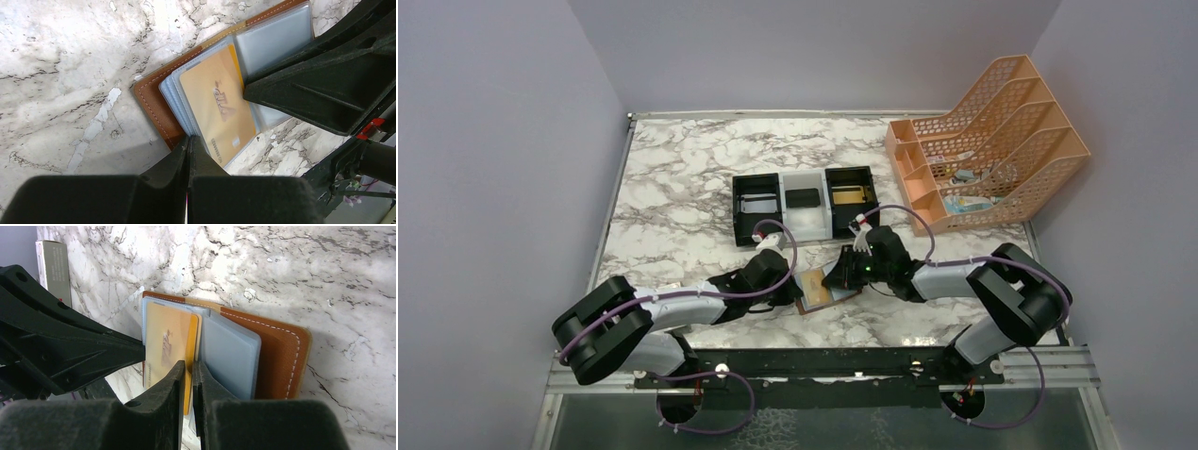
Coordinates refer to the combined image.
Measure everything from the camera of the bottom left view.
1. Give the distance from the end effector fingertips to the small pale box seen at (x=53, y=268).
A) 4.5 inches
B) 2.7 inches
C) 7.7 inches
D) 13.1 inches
D)
